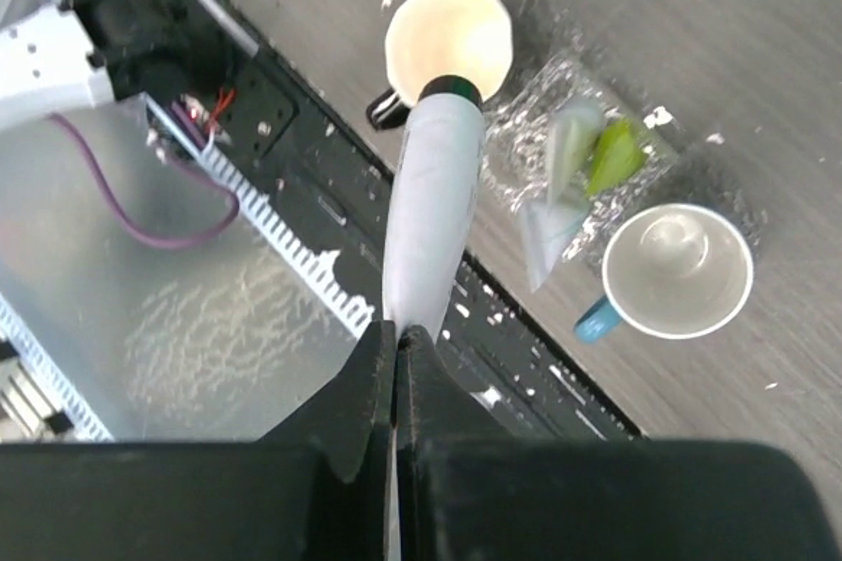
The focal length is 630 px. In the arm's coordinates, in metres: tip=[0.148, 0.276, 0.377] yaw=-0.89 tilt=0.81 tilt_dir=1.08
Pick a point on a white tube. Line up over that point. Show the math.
White tube: at (433, 202)
Where the gripper would land: (549, 231)
Gap right in the picture: about 0.004 m
Gap up in the picture: about 0.029 m
Picture right, in the arm's axes = (cos(yaw), sin(yaw)) = (cos(-0.89), sin(-0.89)) = (0.629, -0.777)
Picture up, in the arm's axes = (-sin(yaw), cos(yaw)) = (0.777, 0.629)
Move = gap right * picture right + gap up * picture up = 0.004 * (0.629, -0.777) + 0.029 * (0.777, 0.629) = (0.025, 0.015) m
New position = tip + move = (0.148, 0.276) + (0.025, 0.015) = (0.173, 0.291) m
Length of the move = sqrt(0.025^2 + 0.015^2) = 0.029 m
Lined up to begin with (within 0.02 m)? 0.029 >= 0.02, so no
